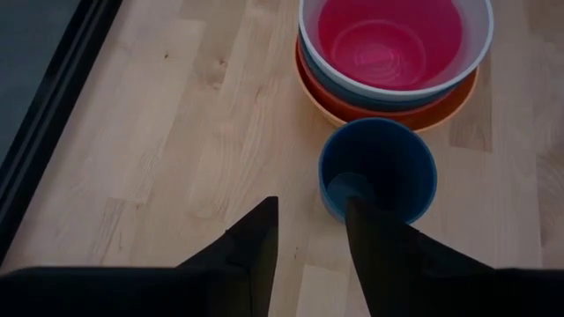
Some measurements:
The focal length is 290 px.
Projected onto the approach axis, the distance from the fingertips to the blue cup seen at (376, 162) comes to 0.134 meters.
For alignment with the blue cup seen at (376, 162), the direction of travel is right.
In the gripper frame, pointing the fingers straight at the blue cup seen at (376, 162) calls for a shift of 0.069 meters to the right and 0.029 meters down.
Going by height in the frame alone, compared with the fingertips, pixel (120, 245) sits lower.
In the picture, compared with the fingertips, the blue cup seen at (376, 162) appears higher.
